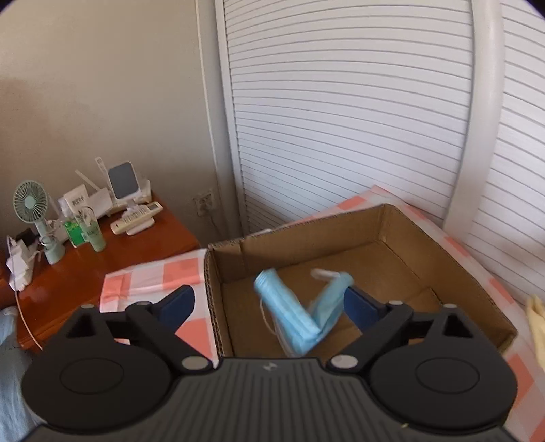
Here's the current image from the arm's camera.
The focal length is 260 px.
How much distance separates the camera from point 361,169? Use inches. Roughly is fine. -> Depth: 20 inches.
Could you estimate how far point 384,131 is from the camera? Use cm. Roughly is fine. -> Estimated at 43 centimetres.
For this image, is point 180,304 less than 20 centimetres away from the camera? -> yes
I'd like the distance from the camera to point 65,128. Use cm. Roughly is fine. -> It's 50 centimetres away.
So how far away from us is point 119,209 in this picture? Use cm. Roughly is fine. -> Roughly 60 centimetres.
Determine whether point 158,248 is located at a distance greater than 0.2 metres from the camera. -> yes
